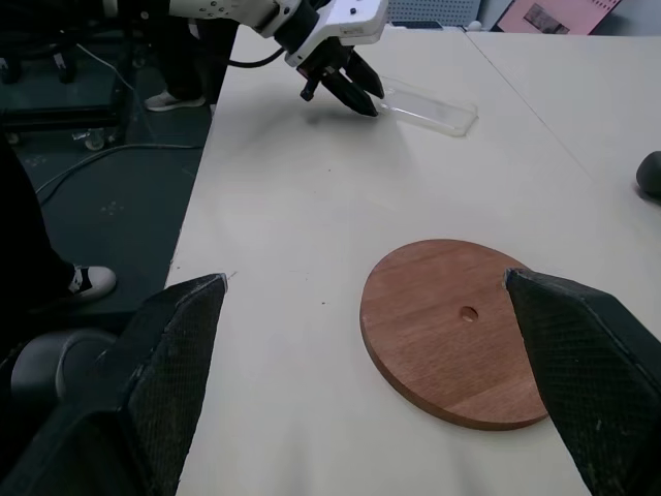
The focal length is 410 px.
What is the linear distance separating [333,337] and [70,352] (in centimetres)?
23.3

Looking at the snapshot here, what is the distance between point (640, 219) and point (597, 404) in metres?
0.384

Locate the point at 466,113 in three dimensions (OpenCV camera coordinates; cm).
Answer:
(16.7, -16.0, 48.0)

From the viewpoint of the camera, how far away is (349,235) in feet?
1.056

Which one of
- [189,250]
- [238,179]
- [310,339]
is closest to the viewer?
[310,339]

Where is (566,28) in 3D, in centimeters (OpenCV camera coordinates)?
(57.0, -51.9, 95.0)

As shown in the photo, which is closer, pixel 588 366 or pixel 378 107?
pixel 588 366

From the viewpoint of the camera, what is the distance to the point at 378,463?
0.681ft

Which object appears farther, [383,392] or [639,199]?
[639,199]

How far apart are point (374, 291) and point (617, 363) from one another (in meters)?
0.209

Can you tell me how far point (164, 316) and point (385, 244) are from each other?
257 millimetres

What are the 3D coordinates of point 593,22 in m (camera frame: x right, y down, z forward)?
(0.588, -0.496, 0.883)

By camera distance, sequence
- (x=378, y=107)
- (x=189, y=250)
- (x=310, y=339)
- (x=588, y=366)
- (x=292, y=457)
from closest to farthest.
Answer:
(x=588, y=366), (x=292, y=457), (x=310, y=339), (x=189, y=250), (x=378, y=107)

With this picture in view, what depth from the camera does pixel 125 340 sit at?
6.6cm

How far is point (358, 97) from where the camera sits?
0.435m

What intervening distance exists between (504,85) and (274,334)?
47.8cm

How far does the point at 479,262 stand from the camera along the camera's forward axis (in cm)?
29.6

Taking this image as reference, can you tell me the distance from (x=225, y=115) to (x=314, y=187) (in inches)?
6.11

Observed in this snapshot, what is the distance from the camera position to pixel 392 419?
224 millimetres

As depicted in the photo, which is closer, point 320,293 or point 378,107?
point 320,293

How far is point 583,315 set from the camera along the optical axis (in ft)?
0.237

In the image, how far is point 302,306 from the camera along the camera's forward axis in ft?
0.896

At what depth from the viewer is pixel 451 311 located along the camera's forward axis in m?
0.264
